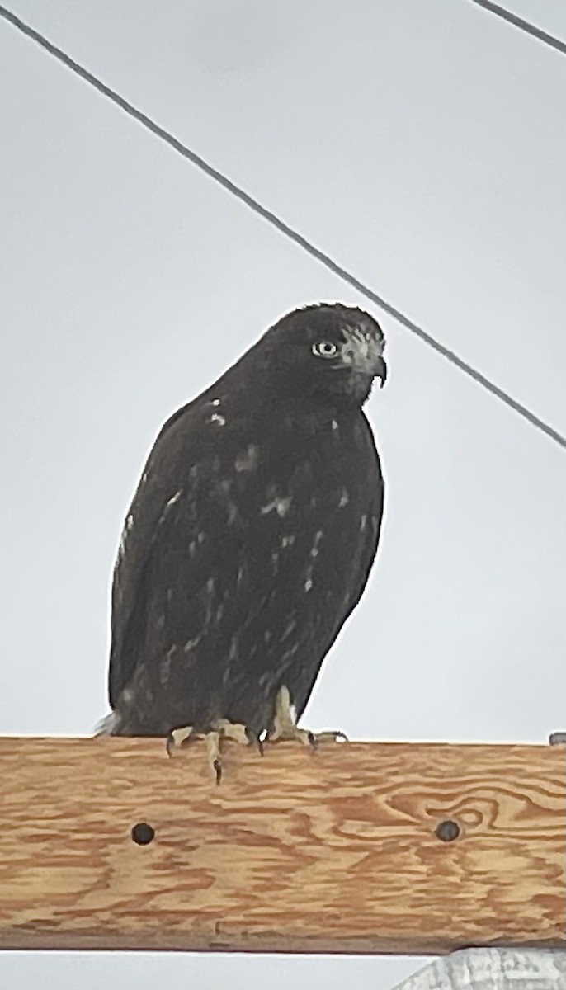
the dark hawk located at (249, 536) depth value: 1.75 metres
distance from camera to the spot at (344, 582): 1.81 metres
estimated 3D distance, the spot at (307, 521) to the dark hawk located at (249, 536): 0.05 metres
